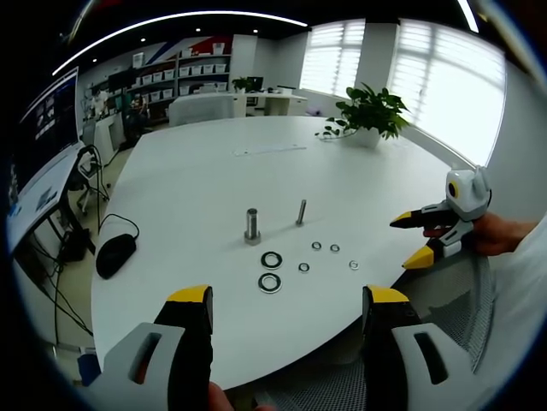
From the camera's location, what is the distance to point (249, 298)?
0.25m

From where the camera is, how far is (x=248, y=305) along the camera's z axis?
23.7 cm

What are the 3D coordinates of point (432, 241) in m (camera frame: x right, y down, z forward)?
(0.232, 0.049, 0.204)

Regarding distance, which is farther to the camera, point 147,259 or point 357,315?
point 147,259

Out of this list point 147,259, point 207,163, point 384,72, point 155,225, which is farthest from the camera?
point 384,72

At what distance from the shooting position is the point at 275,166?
1.865 feet

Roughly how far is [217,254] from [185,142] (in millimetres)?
628

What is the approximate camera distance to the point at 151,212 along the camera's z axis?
0.35 metres

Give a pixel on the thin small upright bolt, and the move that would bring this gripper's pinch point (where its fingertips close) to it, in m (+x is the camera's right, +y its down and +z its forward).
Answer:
(302, 211), offset (0.037, -0.053, 0.250)

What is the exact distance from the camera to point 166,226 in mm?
326

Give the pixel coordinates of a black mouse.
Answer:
(114, 254)

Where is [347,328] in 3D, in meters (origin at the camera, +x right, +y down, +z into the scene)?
(0.100, 0.183, 0.221)

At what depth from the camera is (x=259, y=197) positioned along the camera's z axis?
43.6 cm

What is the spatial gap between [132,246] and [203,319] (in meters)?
0.32

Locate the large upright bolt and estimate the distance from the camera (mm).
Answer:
[252, 226], 303 mm

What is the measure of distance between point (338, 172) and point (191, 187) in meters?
0.47

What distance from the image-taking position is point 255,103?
340.0cm

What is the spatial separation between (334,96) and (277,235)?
3697 millimetres

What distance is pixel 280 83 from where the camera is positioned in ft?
13.84

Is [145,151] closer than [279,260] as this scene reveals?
No
